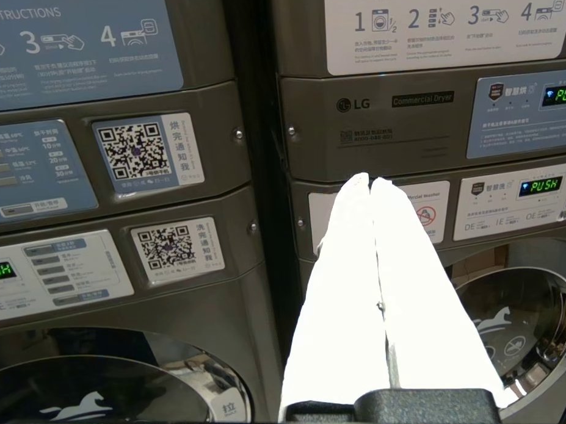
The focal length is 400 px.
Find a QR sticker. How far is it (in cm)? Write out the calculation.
Pixel: (133, 141)
Edges: (106, 155), (165, 147)
Span in the image = √((165 - 106)² + (155 - 147)²) = 60 px
Actual span ≈ 6.2 cm
Depth = focal length · actual span / span in the image = 400 · 6.2 / 60 = 41.3 cm
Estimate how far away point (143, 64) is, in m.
0.395
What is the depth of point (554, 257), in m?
0.696
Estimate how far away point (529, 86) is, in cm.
49.0
